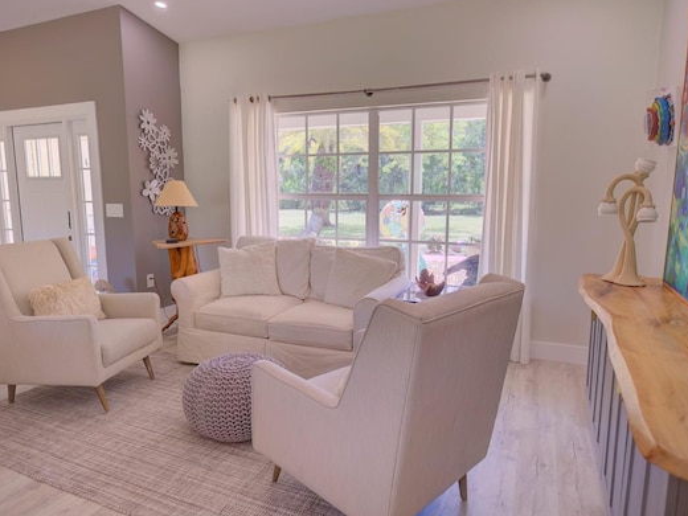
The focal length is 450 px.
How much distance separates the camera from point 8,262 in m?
2.67

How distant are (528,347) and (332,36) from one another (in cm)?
295

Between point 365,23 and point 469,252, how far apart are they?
6.68 ft

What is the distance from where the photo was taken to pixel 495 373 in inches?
63.1

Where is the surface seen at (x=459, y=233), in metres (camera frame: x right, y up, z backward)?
(0.93, 0.20, -3.62)

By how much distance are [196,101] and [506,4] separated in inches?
113

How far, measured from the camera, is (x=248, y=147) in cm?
409

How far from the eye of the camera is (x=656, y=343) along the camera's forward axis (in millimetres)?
1368

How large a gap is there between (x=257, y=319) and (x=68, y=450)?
126 cm

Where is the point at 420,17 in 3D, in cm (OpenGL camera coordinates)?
(59, 186, -349)

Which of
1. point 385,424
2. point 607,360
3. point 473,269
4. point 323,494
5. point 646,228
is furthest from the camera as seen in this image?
point 473,269

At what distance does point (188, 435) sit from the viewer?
2325 millimetres

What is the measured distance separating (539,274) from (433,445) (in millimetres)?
2301

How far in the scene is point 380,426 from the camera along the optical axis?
135 centimetres

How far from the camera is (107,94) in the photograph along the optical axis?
3.87 metres

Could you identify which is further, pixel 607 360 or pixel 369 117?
pixel 369 117

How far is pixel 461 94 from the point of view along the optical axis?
135 inches

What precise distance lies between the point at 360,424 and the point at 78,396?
2216mm

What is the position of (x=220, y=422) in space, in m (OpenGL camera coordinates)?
(-0.61, -0.81, -2.19)

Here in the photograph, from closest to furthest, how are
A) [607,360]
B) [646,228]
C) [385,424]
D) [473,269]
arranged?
[385,424] < [607,360] < [646,228] < [473,269]

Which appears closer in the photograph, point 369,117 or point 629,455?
point 629,455

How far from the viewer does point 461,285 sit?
11.9 feet

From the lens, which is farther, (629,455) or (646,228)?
(646,228)
